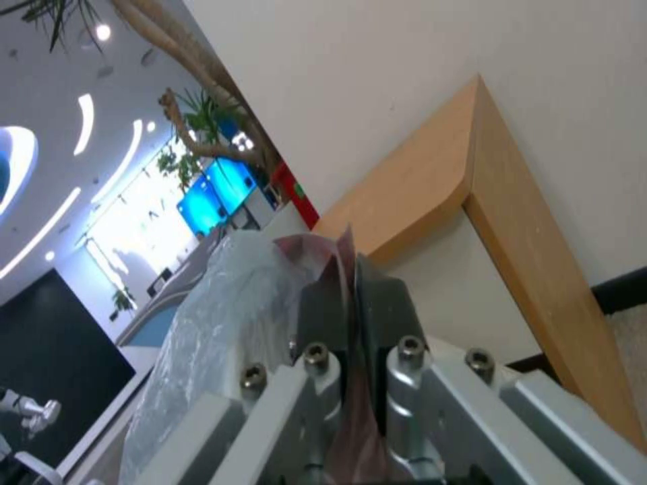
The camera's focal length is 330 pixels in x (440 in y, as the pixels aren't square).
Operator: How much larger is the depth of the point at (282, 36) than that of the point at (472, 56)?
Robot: approximately 5 in
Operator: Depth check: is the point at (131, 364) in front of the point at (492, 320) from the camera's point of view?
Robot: no
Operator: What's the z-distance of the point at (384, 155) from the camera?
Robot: approximately 28 in
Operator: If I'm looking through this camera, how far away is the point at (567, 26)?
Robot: approximately 20 in
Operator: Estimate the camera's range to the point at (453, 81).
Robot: approximately 23 in
